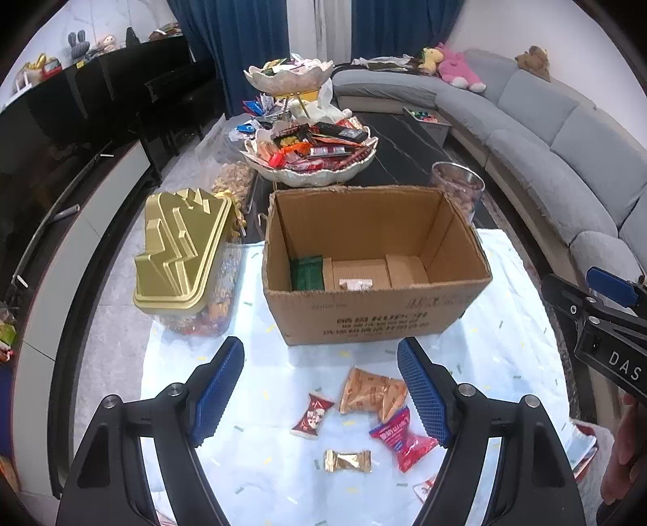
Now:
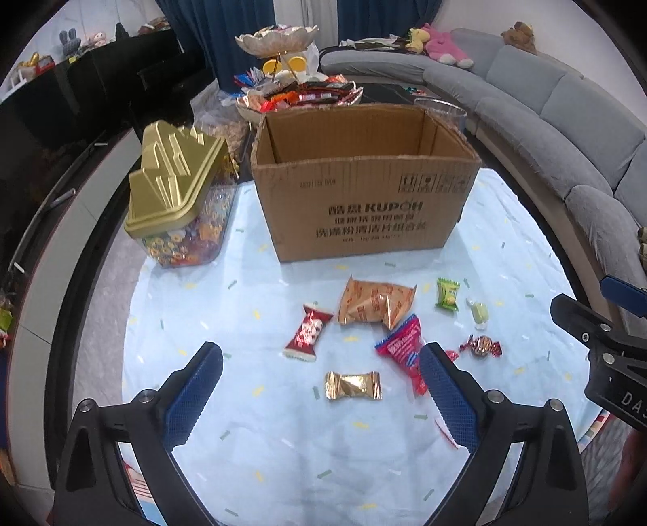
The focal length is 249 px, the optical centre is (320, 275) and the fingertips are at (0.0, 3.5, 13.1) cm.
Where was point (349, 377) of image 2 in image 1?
[345, 455]
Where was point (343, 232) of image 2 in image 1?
[348, 331]
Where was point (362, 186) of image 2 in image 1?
[371, 307]
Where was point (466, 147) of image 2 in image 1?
[480, 252]
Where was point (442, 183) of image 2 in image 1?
[449, 299]
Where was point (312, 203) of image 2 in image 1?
[321, 317]
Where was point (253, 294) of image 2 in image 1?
[262, 375]
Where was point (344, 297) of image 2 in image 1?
[345, 386]
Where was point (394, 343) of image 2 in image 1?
[385, 431]
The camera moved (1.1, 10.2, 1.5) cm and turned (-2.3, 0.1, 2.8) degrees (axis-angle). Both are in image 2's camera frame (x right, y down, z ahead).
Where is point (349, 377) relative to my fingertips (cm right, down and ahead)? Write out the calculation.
Match in image 1: (345, 455)
Lens distortion: too large to triangulate
Depth by eye ≈ 23.5 cm
Right of the camera ≈ 2.9 cm
Down from the camera ≈ 10.3 cm
From the fingertips = (right, down, depth) - fingertips = (2.9, 10.3, 23.5) - (0.0, 3.5, 13.1) = (2.9, 6.8, 10.4) cm
Is that point where the fingertips would close? no
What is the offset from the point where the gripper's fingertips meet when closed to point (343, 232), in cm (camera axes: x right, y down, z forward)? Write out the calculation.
Match in image 1: (348, 331)
Lens distortion: small
Corrected for the turn = (348, 331) rotated by (2.3, -0.1, -2.8) degrees = (350, 319)
Shift in y = 319 - 232 = 87 px
Pixels from centre = 319 - 275 = 44 px
Depth = (focal length * move down - pixels from centre * move ahead) / shift = (249 * 10.2 - 44 * 1.5) / 87 = (2539.8 - 66) / 87 = 2473.8 / 87 = 28.4 cm
Right of the camera = (x - centre x) * depth / focal length = (343 - 320) * 28.4 / 249 = 2.6 cm
Down from the camera = (y - centre y) * depth / focal length = (232 - 275) * 28.4 / 249 = -4.9 cm
From the fingertips = (right, down, depth) - fingertips = (2.6, -4.9, 28.4) - (0.0, 3.5, 13.1) = (2.6, -8.4, 15.3) cm
Is that point where the fingertips would close? no
